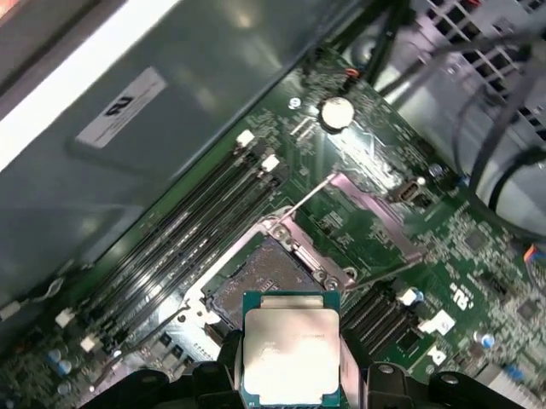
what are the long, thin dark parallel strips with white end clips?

memory (RAM) slots

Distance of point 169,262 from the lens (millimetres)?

Depth: 209 millimetres.

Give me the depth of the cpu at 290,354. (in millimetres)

The camera is 150 millimetres from the cpu at 290,354.

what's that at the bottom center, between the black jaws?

a CPU

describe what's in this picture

A gripper holds a CPU over a green motherboard with an open socket, memory slots and cables inside a metal case.

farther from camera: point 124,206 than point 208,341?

No

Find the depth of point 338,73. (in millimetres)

I'd estimate 217 millimetres.

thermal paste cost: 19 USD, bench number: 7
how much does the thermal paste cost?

The thermal paste costs 19 USD.

